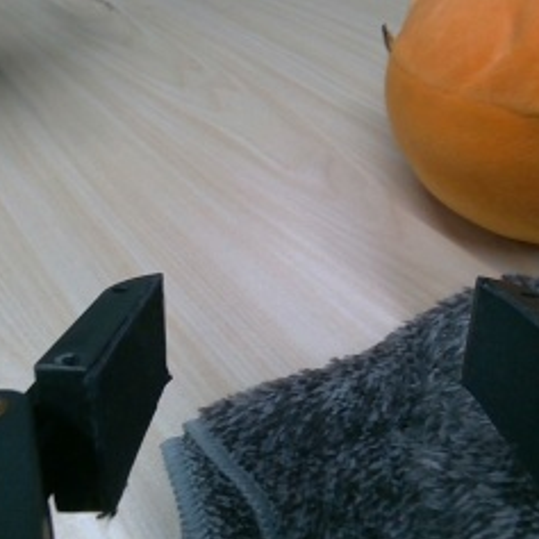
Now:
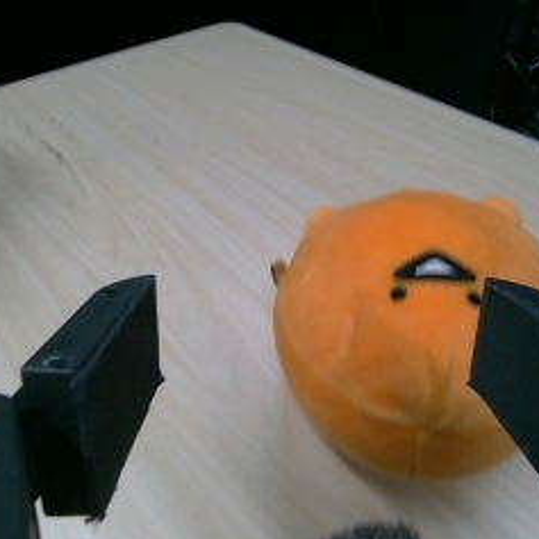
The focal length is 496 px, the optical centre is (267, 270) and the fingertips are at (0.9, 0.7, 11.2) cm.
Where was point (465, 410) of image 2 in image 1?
out of view
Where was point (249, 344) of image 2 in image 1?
[340, 151]
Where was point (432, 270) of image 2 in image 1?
out of view
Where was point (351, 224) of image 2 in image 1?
out of view
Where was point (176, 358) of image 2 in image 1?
[261, 163]
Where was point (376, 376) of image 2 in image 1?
out of view
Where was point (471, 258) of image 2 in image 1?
out of view
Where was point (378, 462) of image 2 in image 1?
[526, 211]
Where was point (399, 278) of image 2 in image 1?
out of view
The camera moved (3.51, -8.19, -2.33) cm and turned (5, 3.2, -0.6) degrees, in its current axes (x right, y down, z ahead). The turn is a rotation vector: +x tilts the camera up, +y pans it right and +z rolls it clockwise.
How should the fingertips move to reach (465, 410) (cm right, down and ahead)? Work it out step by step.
In image 1: out of view, so can't triangulate
Depth ≈ 16.3 cm
Right of the camera = (x - centre x) · depth / focal length = (465 - 267) · 16.3 / 496 = 6.5 cm
Down from the camera = (y - centre y) · depth / focal length = (410 - 270) · 16.3 / 496 = 4.6 cm
Offset = (right, down, depth) - fingertips = (6.5, 4.6, 16.3) - (0.9, 0.7, 11.2) = (5.6, 3.9, 5.1) cm
Between the fingers? no
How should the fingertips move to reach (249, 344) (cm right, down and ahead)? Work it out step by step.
In image 1: (340, 151)
Lens distortion: small
With the camera's turn undone = (340, 151) rotated by (-5, -3.2, 0.6) degrees = (312, 197)
Disparity in y = 197 - 344 = -147 px
Pixels from centre = 197 - 270 = -73 px
Depth = (focal length · move down - pixels from centre · move ahead) / disparity = (496 · (-8.19) - (-73) · (-2.33)) / (-147) = (-4062.24 - 170.09) / (-147) = -4232.33 / (-147) = 28.8 cm
Right of the camera = (x - centre x) · depth / focal length = (249 - 267) · 28.8 / 496 = -1.0 cm
Down from the camera = (y - centre y) · depth / focal length = (344 - 270) · 28.8 / 496 = 4.3 cm
Offset = (right, down, depth) - fingertips = (-1.0, 4.3, 28.8) - (0.9, 0.7, 11.2) = (-1.9, 3.6, 17.6) cm
Between the fingers? no
